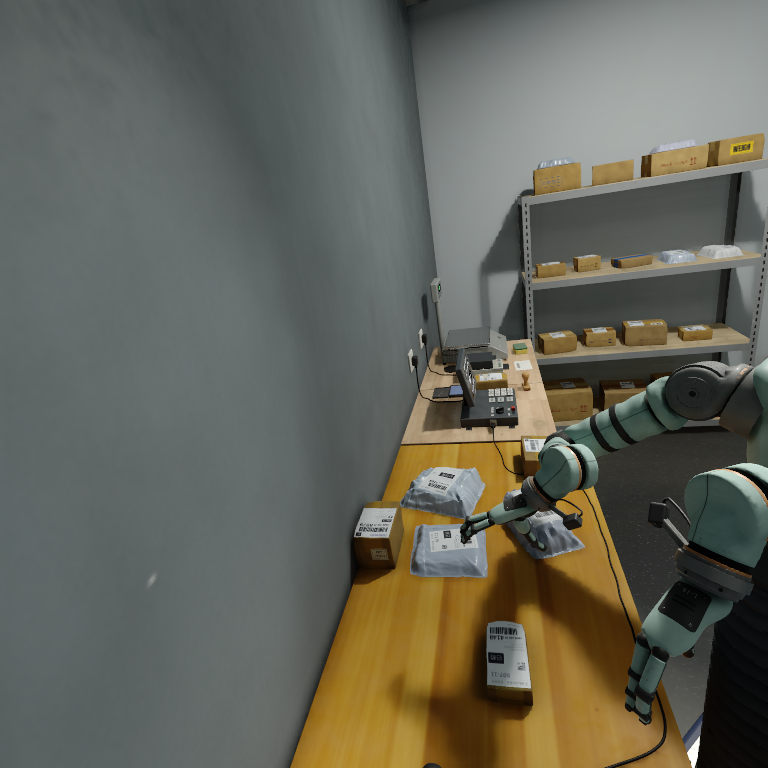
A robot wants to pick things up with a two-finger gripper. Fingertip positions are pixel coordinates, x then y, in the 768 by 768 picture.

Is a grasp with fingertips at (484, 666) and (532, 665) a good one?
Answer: Yes

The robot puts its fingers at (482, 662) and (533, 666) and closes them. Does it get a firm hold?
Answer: Yes

